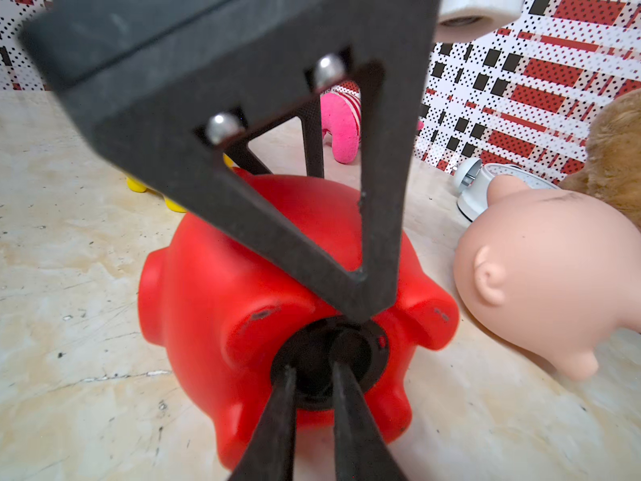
farther target (the point at (204, 344), the point at (606, 421)): the point at (606, 421)
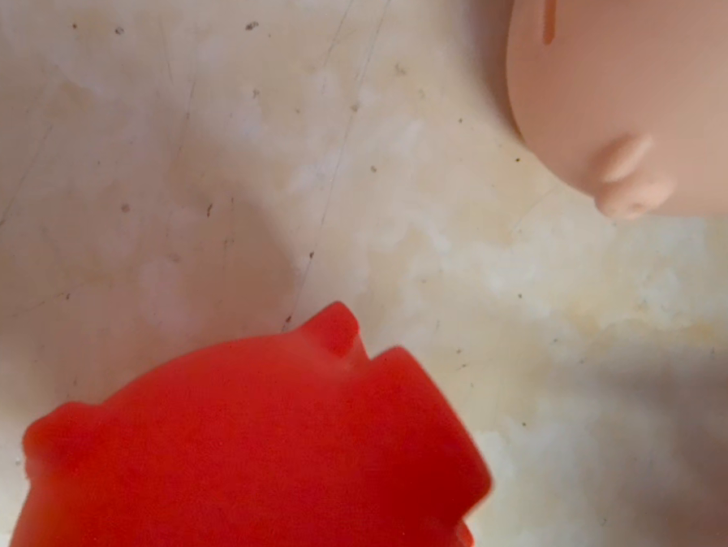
farther target (the point at (19, 196), the point at (408, 332)): the point at (408, 332)
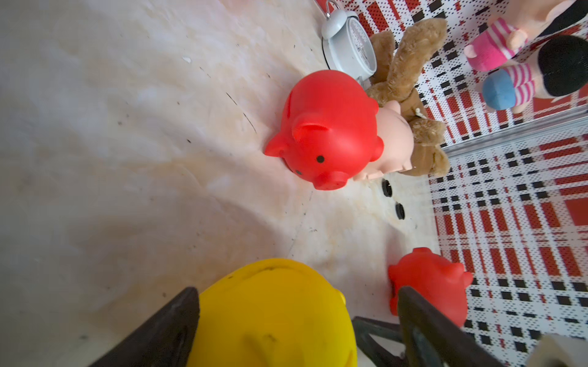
farther target (the point at (377, 87), the point at (338, 130)): the point at (377, 87)
